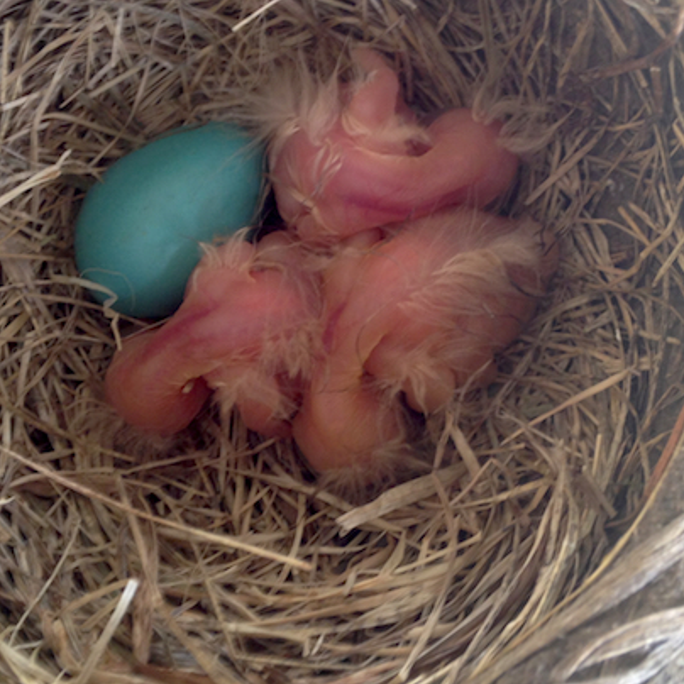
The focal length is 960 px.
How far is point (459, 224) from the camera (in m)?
0.12
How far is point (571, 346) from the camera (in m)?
0.12
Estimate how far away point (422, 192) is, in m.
0.12
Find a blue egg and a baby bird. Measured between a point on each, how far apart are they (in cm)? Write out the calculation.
Blue egg: pixel (166, 214), depth ~ 12.1 cm
Baby bird: pixel (415, 330), depth ~ 11.8 cm
Difference across the image ~ 3.4 cm
Depth difference = 12.1 - 11.8 = 0.3 cm
Distance = sqrt(difference across the image**2 + depth difference**2) = sqrt(3.4**2 + 0.3**2) = 3.4 cm
